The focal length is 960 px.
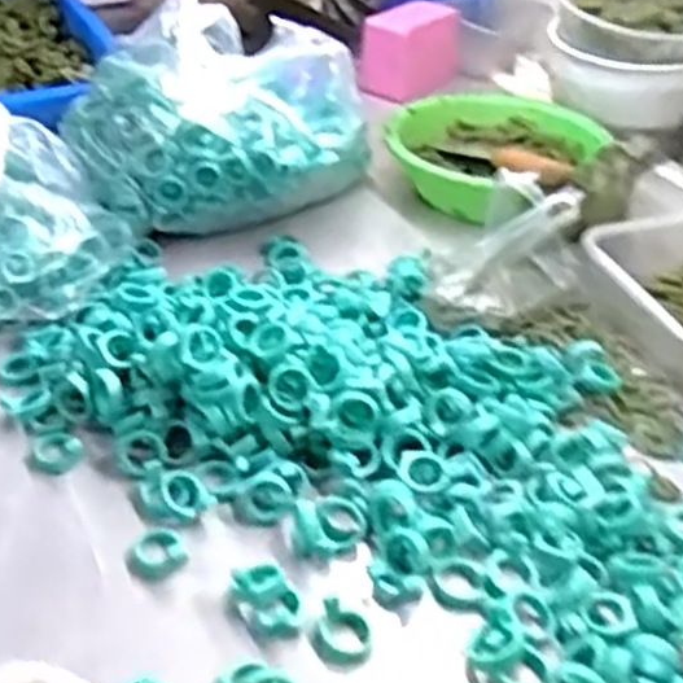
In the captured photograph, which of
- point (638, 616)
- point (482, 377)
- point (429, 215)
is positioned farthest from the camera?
point (429, 215)

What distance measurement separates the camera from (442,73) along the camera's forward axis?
112.7cm

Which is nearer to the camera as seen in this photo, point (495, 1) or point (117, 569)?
point (117, 569)

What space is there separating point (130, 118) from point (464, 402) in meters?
0.358

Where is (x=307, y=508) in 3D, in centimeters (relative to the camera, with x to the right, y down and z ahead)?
(-2.0, 9.4, 55.9)

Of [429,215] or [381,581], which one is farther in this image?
[429,215]

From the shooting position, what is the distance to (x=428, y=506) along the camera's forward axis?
57.4 cm

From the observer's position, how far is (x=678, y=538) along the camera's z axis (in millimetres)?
574

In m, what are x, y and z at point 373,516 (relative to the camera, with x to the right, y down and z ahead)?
(0.017, 0.099, 0.570)

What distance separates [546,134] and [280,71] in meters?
0.308

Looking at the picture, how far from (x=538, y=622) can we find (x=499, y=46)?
83.0 cm

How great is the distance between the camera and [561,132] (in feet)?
3.063

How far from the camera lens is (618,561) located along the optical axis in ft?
1.809

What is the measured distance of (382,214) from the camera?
890mm

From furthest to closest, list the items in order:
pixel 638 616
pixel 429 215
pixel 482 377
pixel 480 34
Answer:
pixel 480 34, pixel 429 215, pixel 482 377, pixel 638 616

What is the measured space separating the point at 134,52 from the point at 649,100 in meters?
0.494

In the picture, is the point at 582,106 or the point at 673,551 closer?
the point at 673,551

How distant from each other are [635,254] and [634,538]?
1.167 feet

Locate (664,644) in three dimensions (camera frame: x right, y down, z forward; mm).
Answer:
(155, 145, 507)

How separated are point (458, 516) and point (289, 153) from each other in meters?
0.320

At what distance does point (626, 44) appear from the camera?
2.936 feet

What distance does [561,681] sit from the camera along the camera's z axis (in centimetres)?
49.3

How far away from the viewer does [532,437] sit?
618 mm
